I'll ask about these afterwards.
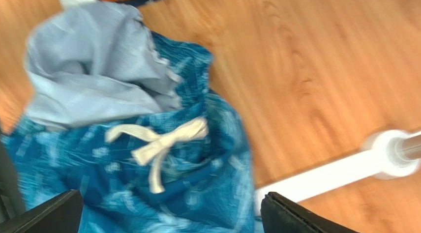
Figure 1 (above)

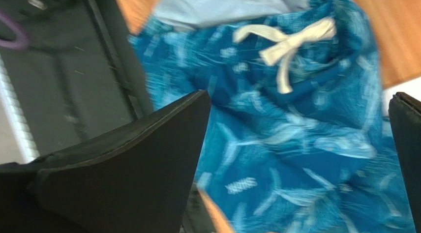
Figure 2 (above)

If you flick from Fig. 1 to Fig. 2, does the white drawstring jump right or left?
Right
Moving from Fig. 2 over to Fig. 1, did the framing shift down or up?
Up
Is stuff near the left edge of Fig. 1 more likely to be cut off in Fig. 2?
No
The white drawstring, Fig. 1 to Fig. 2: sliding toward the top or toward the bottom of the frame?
Toward the top
